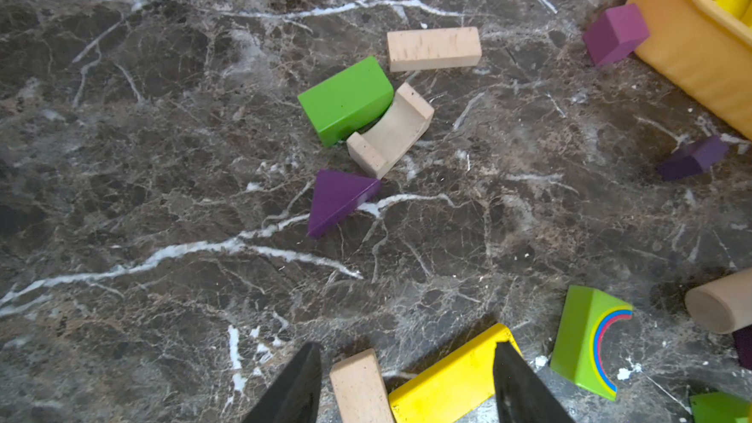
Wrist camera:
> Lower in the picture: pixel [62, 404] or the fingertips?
Pixel [62, 404] is lower in the picture.
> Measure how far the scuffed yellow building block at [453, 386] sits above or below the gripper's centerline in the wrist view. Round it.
10 cm down in the tool frame.
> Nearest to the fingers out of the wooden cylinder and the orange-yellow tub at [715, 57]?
The answer is the wooden cylinder.
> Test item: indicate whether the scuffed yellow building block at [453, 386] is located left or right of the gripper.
Right, that's it.
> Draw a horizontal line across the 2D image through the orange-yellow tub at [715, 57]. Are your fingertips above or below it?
In the 2D image, the fingertips are below the orange-yellow tub at [715, 57].
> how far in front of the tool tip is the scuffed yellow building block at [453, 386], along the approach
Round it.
5 cm along the approach axis.
